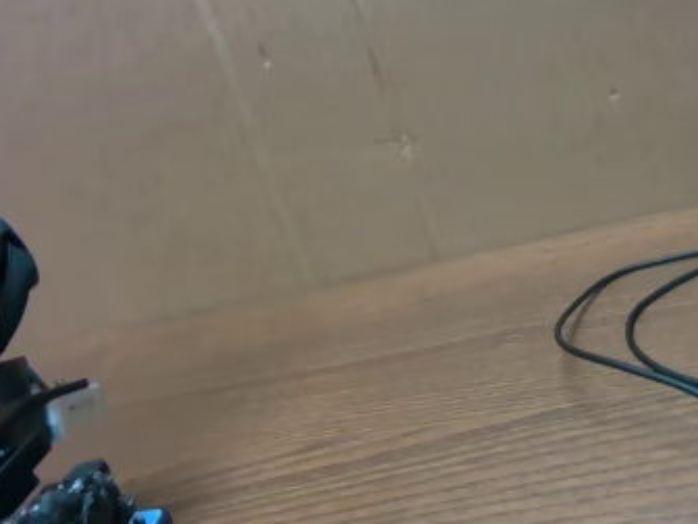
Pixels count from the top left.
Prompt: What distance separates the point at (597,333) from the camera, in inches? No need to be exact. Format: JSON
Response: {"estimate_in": 17}

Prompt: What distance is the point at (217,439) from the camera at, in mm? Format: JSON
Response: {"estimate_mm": 512}

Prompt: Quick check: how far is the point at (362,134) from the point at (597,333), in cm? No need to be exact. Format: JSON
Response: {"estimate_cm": 29}

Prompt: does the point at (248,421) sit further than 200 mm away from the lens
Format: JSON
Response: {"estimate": true}

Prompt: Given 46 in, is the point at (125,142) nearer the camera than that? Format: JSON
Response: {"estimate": true}

